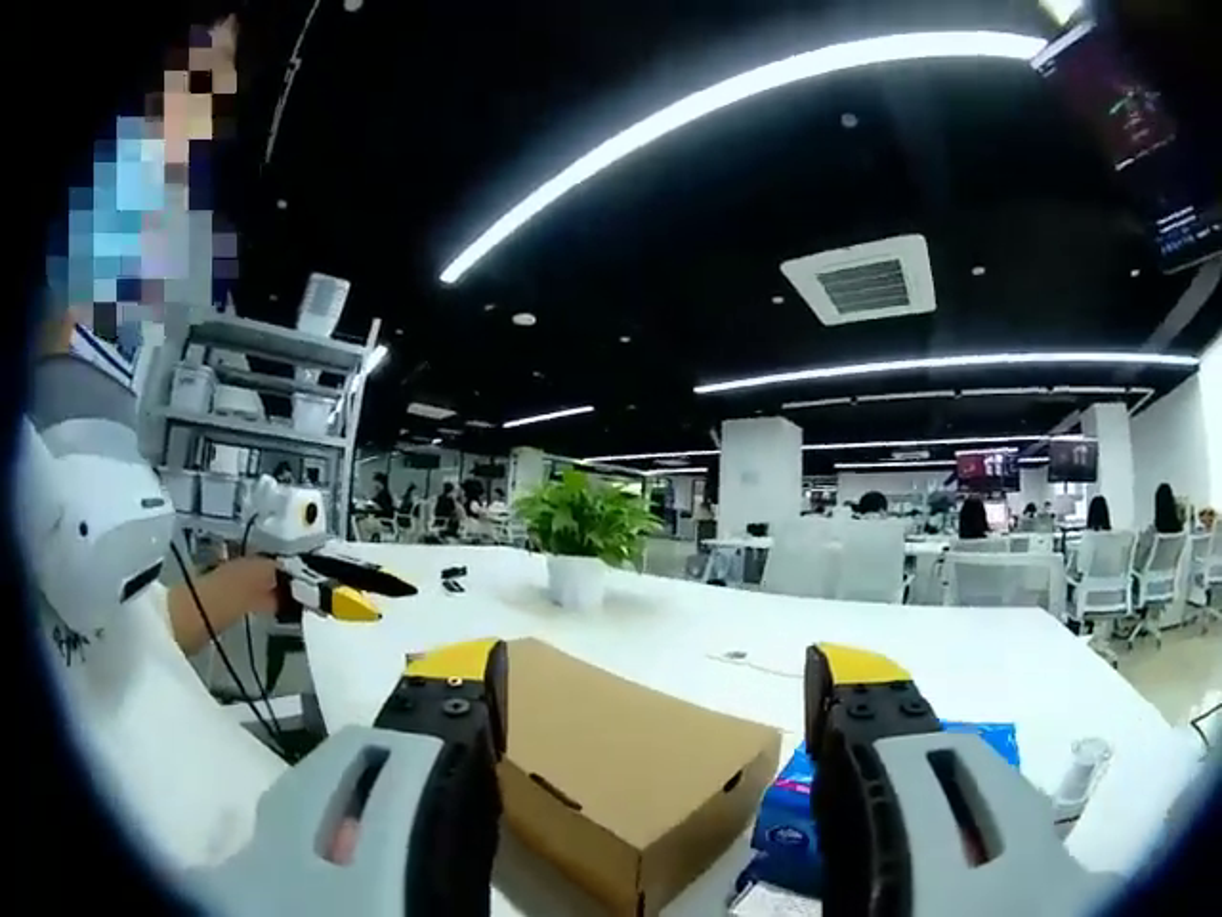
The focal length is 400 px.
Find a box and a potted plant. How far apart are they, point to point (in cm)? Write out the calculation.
Box: at (631, 784), depth ~ 17.0 cm
Potted plant: at (587, 524), depth ~ 91.4 cm
Gap across the image ~ 12.8 cm
Depth gap = 91.4 - 17.0 = 74.4 cm
Straight-line distance = sqrt(gap across the image**2 + depth gap**2) = sqrt(12.8**2 + 74.4**2) = 75.5 cm
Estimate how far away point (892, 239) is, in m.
1.656
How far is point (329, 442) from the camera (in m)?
1.767
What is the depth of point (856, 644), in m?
0.644
